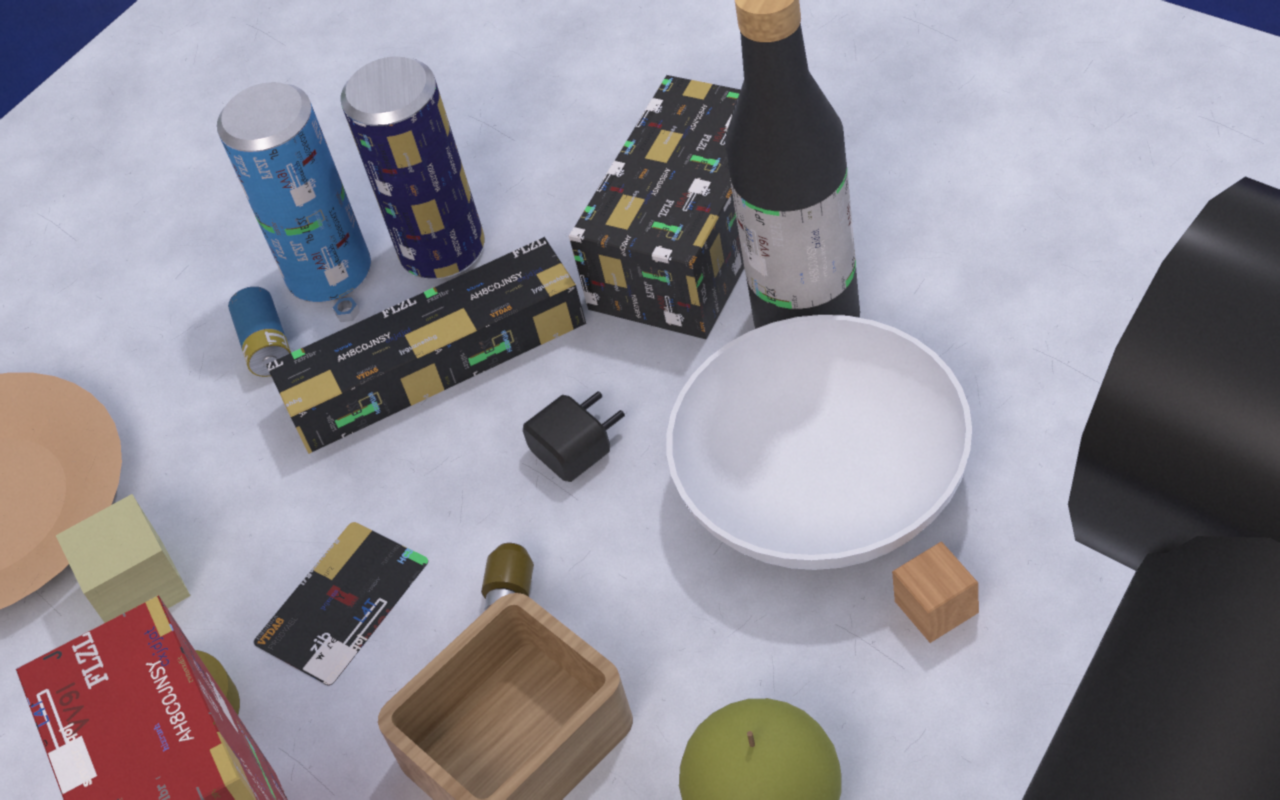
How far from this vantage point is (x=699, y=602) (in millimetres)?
948

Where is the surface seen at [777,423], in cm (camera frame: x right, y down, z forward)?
(7.3, 1.3, 100.4)

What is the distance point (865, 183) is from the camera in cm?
110.9

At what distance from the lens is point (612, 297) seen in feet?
3.475

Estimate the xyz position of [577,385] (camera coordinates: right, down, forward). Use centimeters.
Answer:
(-3.5, -0.8, 104.7)

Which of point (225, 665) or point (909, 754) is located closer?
point (909, 754)

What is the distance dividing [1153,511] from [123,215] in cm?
88.5

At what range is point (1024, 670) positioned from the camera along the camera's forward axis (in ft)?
2.944

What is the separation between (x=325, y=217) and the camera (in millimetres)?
1064

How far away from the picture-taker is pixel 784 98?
905mm

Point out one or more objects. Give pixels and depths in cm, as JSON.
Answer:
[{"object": "plug", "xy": [507, 572], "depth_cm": 94.8}, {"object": "can", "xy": [295, 191], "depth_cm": 104.0}]

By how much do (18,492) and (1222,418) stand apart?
797 millimetres

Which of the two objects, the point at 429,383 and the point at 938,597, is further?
the point at 429,383

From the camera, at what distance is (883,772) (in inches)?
34.49

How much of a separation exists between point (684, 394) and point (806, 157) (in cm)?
14.1

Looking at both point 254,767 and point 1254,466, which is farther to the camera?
point 254,767

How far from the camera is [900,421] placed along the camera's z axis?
988mm

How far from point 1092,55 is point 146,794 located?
721mm
